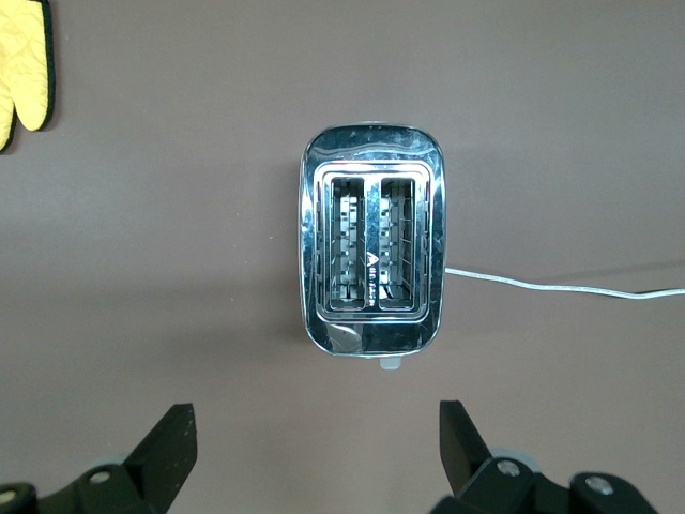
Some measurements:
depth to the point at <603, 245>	61.8 centimeters
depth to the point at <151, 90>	59.8 centimeters
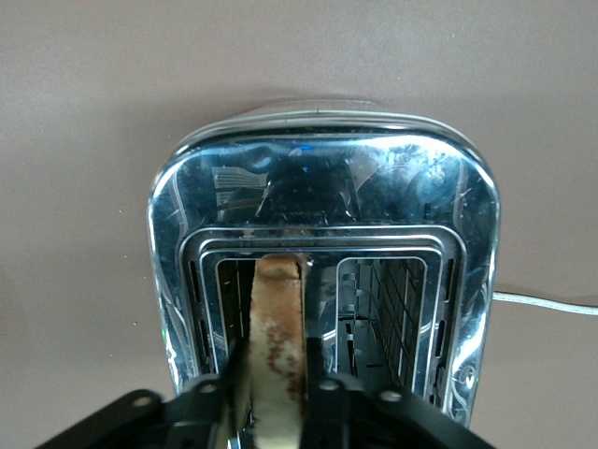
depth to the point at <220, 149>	14.1 centimeters
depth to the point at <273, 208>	14.4 centimeters
